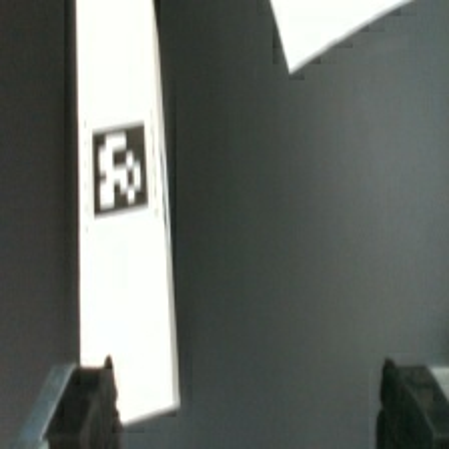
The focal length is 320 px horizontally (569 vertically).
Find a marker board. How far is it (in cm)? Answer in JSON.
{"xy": [127, 311], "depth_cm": 11.4}
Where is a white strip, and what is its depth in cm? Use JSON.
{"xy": [307, 29], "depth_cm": 17.6}
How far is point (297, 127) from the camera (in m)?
0.166
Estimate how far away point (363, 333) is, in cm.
14.9
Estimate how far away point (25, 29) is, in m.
0.167
